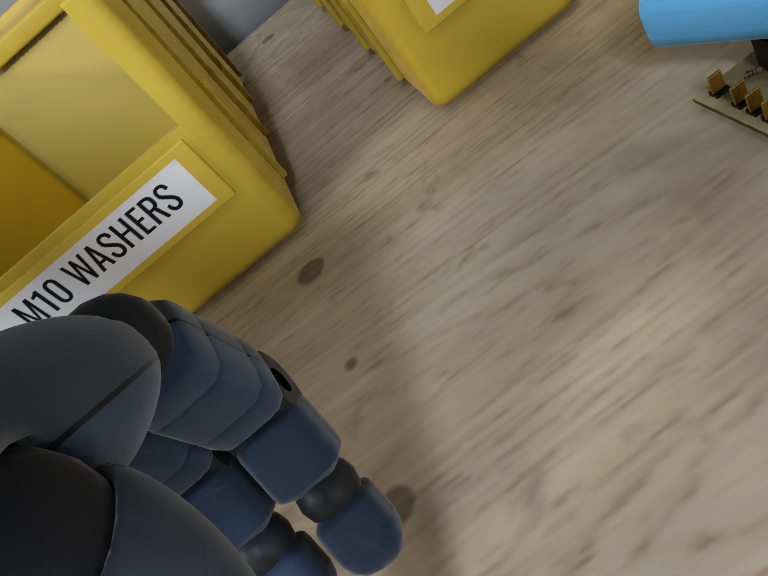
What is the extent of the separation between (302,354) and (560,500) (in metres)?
0.119

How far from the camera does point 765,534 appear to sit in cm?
13.3

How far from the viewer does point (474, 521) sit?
171 millimetres

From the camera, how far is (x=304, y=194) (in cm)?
33.2

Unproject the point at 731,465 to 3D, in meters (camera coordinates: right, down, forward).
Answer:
(0.071, 0.036, 0.145)

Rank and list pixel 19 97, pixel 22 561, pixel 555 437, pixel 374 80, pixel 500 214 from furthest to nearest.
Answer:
1. pixel 19 97
2. pixel 374 80
3. pixel 500 214
4. pixel 555 437
5. pixel 22 561

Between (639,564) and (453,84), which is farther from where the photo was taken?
(453,84)

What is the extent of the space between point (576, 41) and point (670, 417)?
17.4cm

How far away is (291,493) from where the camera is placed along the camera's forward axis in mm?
146

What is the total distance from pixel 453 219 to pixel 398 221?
0.091 feet

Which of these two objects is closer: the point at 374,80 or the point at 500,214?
the point at 500,214

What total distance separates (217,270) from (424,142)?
10.6cm

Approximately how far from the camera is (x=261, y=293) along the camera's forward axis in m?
0.299

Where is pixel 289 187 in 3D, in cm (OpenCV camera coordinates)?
(-4.6, -4.9, 34.7)

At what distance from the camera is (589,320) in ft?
0.620

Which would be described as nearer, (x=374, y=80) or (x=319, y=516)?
(x=319, y=516)

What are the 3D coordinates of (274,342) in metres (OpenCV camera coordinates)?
(-0.042, 0.021, 0.270)

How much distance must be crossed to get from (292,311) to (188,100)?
90mm

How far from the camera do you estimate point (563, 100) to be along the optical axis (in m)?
0.258

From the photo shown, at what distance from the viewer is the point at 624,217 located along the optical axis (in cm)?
20.5

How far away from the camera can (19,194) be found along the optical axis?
429 mm

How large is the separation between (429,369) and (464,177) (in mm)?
86

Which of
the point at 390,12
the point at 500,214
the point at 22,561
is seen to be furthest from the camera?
the point at 390,12
